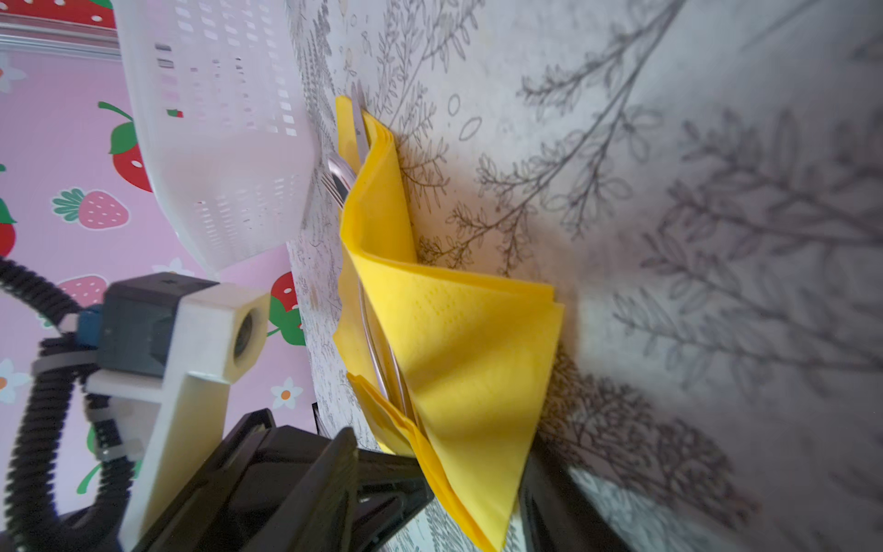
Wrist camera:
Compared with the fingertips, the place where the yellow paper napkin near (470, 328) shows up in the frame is higher.
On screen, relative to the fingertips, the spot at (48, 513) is lower.
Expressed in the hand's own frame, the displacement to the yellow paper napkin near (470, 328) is 1 cm right, 4 cm up and 1 cm forward.
